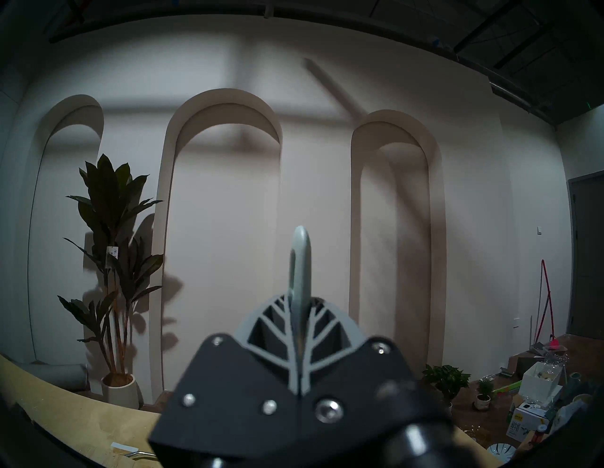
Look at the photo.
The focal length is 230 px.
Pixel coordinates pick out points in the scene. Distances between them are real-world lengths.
Straight-line distance, the point at (212, 297) to the point at (167, 156)? A rough figure will do. Tell me briefly. -> Roughly 3 feet in a straight line.
depth of the point at (378, 90)
A rough figure will do. Tell me briefly. -> Maybe 6 feet.
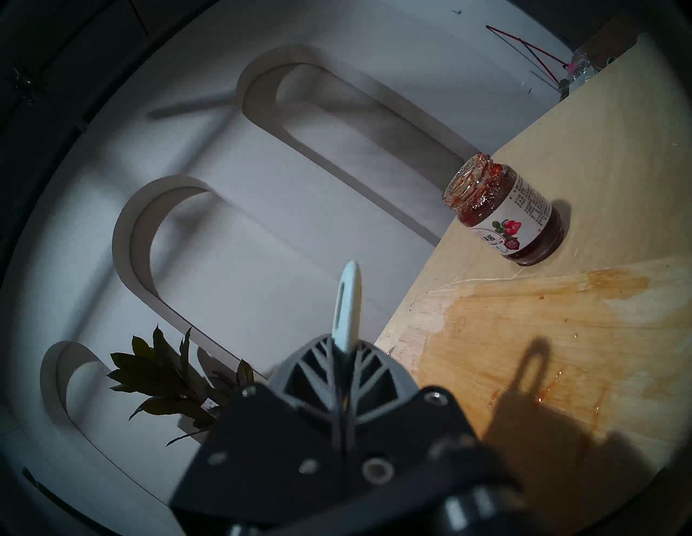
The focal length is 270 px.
Straight-line distance, the point at (397, 230) to the point at (205, 210)? A rough figure will do. Tell me briefly. -> Roughly 4 feet in a straight line.
depth of the point at (439, 193)
A rough figure will do. Tell me briefly. -> Maybe 6 feet.
